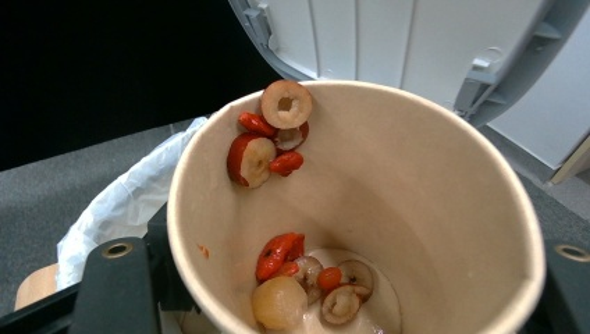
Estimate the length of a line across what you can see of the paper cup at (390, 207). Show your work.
Actual span ≈ 8.2 cm
Opposite edges: (167, 207), (532, 207)
Span in the image = 532 − 167 = 365 px
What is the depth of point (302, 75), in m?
0.241
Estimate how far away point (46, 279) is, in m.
0.406
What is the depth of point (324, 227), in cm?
16.0
